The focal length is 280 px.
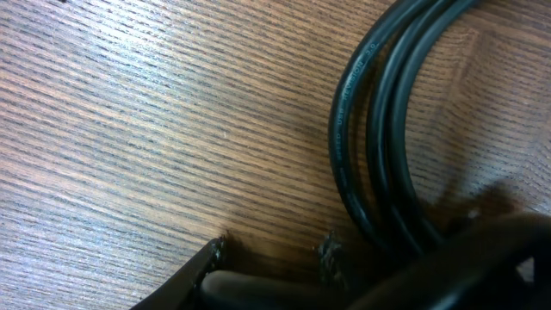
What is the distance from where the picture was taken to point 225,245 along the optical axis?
96 millimetres

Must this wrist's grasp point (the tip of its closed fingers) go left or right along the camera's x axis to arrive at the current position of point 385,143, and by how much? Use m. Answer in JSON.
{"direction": "right", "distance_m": 0.036}

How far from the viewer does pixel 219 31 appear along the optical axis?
8.7 cm

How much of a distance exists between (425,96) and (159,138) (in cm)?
8.9

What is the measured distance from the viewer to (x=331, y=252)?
0.273 ft

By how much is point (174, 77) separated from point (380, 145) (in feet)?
0.228

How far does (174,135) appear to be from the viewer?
0.092m

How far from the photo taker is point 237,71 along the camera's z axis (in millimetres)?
89

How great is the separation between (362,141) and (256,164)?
0.119 ft

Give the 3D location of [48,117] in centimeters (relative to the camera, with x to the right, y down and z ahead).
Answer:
(-7.4, -1.2, 9.0)

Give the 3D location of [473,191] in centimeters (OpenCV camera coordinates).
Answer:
(7.0, 1.3, 9.8)

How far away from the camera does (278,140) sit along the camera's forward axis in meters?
0.093

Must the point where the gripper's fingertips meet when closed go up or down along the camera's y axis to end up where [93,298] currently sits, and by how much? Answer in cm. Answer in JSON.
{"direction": "down", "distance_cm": 1.8}

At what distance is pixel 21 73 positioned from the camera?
87mm

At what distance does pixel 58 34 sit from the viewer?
86 mm

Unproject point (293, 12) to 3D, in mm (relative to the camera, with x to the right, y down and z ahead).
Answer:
(5, -45, 87)

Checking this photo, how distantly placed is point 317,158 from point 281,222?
26 mm

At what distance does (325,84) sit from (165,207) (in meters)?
0.068

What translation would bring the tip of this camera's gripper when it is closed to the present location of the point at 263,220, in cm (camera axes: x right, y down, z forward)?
(-0.3, -1.1, 0.2)

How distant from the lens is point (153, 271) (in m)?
0.099

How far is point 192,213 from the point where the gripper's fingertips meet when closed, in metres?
0.031

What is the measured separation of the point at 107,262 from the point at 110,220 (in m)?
0.016
